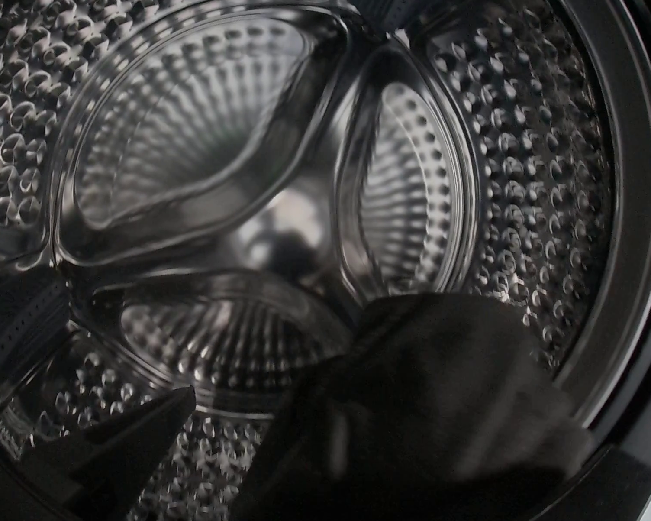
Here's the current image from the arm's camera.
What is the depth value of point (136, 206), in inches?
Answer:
6.3 inches
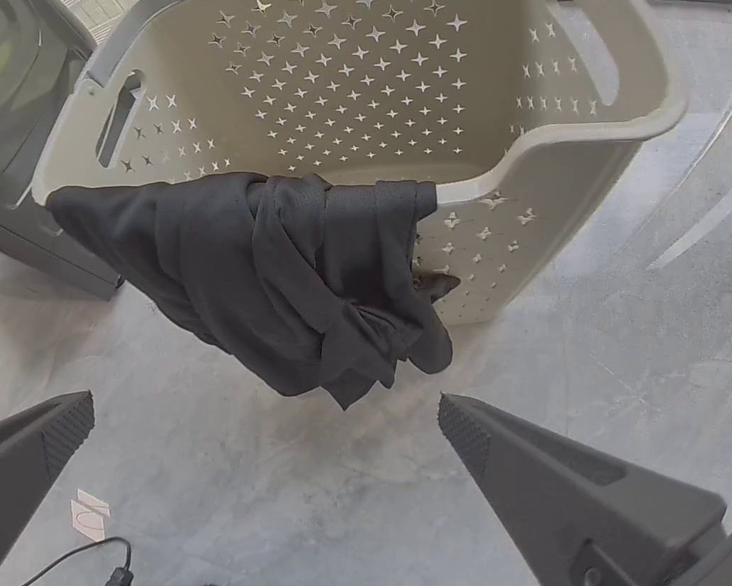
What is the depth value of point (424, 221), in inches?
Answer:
7.2 inches
